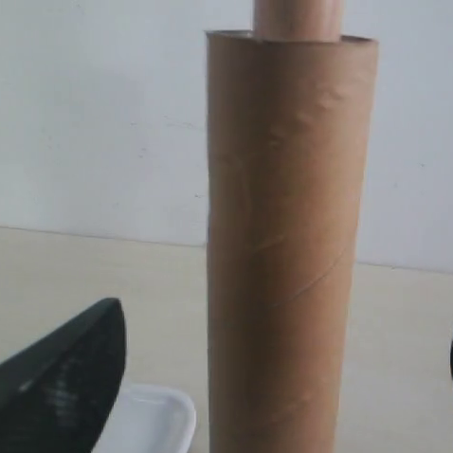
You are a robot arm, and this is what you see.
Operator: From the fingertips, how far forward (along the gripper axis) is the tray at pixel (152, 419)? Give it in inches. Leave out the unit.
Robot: 6.1
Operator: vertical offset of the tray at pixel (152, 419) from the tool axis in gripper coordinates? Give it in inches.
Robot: 7.1 down
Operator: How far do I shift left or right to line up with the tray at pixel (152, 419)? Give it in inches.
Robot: 3.8 to the left
